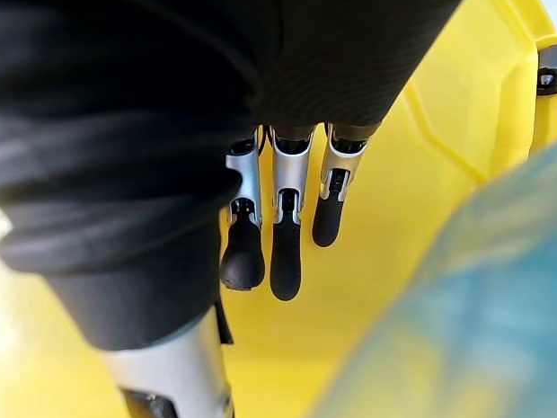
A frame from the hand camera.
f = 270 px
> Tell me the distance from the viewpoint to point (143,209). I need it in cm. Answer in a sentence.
Seen from the camera, point (143,209) lies at a depth of 4.6 cm.
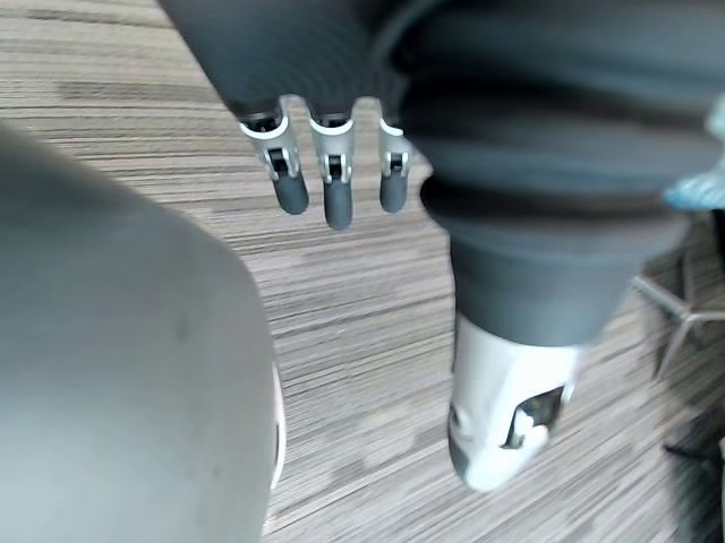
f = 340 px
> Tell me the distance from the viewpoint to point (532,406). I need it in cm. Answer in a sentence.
Seen from the camera, point (532,406) lies at a depth of 6.9 cm.
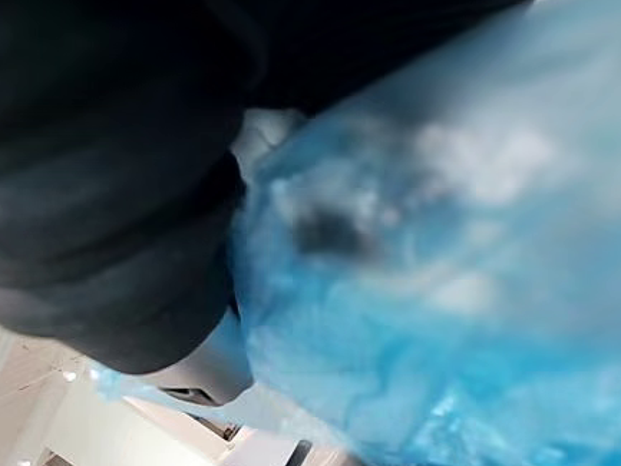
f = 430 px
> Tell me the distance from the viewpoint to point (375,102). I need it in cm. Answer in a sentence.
Seen from the camera, point (375,102) lies at a depth of 8.3 cm.
